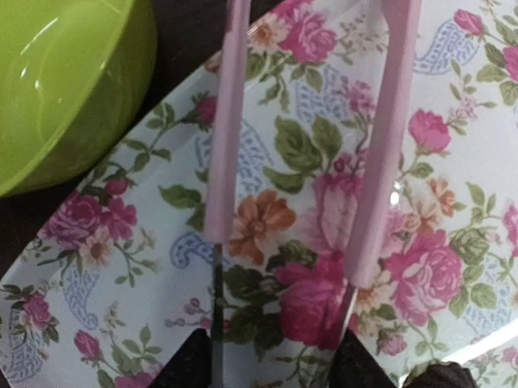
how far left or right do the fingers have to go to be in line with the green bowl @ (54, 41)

10.6 cm left.

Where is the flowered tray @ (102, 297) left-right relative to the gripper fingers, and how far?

6.6 cm left.

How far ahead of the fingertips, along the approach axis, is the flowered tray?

1.7 cm.

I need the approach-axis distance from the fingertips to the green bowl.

7.7 cm.

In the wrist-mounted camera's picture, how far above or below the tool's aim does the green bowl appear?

9.5 cm up.

